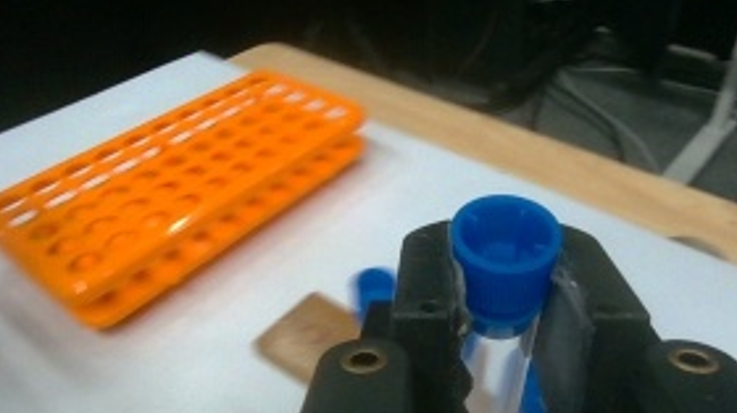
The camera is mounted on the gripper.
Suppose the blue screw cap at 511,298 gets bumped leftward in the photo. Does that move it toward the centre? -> Yes
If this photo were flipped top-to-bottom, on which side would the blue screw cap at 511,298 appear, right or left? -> Right
